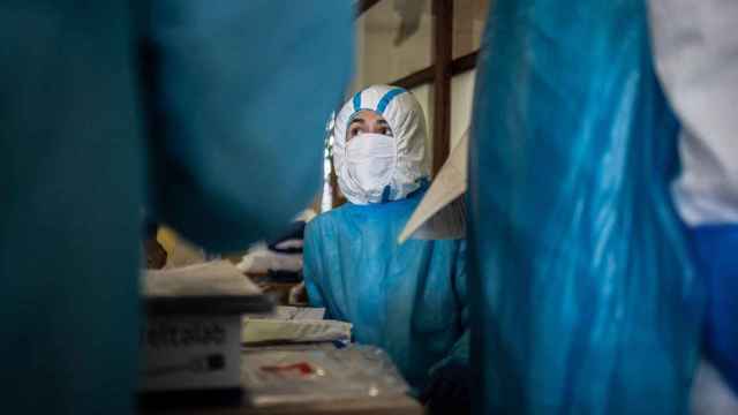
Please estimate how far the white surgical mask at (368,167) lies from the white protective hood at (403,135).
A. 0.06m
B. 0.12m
B
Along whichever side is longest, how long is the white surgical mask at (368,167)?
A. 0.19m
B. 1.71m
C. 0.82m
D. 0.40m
A
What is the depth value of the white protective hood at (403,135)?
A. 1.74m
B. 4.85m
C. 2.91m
C
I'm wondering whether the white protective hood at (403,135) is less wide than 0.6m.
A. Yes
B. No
A
